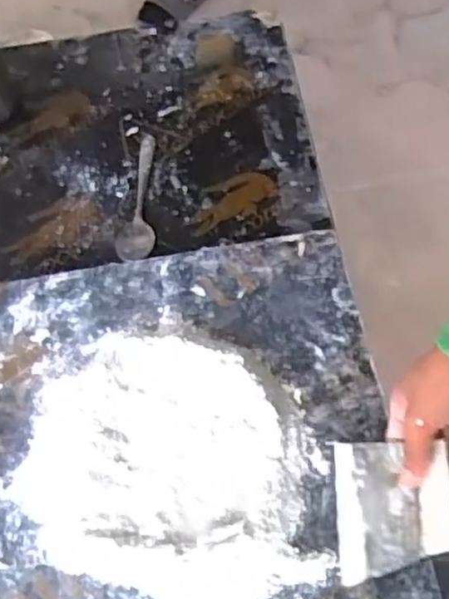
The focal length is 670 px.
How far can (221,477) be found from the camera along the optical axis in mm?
550

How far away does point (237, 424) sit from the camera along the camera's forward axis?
1.864 feet

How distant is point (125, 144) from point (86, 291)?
0.20 m

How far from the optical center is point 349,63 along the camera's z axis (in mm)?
1829

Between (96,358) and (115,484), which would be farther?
(96,358)

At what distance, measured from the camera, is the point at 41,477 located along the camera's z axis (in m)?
0.57

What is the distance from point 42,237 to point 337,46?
4.562 ft

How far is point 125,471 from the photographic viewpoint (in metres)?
0.56

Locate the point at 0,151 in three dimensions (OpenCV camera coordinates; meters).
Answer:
(-0.258, -0.170, 0.793)

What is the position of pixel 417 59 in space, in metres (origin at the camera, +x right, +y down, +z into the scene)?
(0.544, -0.671, 1.890)

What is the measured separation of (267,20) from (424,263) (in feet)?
2.92

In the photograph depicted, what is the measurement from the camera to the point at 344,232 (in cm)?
162.1

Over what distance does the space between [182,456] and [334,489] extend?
0.431 feet

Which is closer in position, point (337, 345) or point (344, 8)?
point (337, 345)

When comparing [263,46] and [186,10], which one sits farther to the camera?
[186,10]

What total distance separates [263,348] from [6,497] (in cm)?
26.1

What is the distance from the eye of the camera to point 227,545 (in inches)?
20.01

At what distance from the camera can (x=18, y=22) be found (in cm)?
197.6

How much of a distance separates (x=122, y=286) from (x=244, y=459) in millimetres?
220

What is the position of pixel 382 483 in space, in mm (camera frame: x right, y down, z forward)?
(126, 146, 516)

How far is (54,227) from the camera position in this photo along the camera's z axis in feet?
2.39

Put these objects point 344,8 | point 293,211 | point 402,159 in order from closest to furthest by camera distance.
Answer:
point 293,211 < point 402,159 < point 344,8

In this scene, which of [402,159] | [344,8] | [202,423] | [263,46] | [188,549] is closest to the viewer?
[188,549]
